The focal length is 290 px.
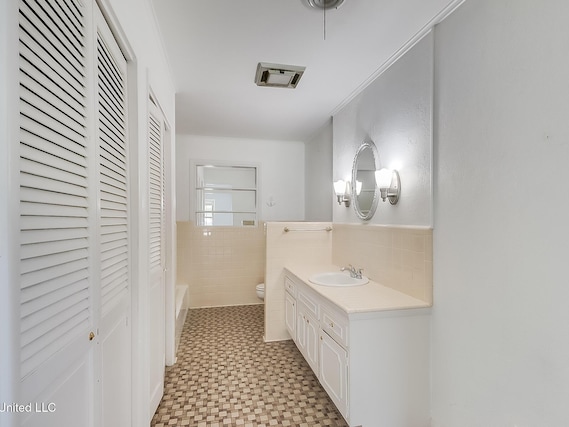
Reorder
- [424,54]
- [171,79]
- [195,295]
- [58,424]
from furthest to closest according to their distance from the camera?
[195,295] > [171,79] > [424,54] > [58,424]

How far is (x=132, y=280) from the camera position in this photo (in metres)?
1.40

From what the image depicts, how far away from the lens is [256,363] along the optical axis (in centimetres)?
256

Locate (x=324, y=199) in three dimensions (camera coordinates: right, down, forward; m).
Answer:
(0.51, -0.18, 3.63)

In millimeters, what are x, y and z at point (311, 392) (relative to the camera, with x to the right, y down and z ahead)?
(205, 1344, 2146)

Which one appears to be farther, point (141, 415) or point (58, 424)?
point (141, 415)

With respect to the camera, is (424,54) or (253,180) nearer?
(424,54)

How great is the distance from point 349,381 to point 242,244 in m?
2.83

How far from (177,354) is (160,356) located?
763mm

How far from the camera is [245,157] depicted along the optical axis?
4258 millimetres

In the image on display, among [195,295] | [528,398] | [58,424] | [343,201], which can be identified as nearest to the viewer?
[58,424]

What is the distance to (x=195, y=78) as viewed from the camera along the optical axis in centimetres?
236

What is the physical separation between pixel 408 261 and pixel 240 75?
189 centimetres

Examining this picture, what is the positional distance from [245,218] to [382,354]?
2.99 m

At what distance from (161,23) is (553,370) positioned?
252cm

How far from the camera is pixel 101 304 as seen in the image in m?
1.05

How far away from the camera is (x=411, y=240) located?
1.86 m

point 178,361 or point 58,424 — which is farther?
point 178,361

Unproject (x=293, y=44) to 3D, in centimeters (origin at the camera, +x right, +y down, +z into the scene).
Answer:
(6, -110, 187)

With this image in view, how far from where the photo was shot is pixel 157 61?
1855mm

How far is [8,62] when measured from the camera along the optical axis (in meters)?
0.53

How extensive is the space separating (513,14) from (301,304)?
7.28 feet

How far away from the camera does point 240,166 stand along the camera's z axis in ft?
13.9
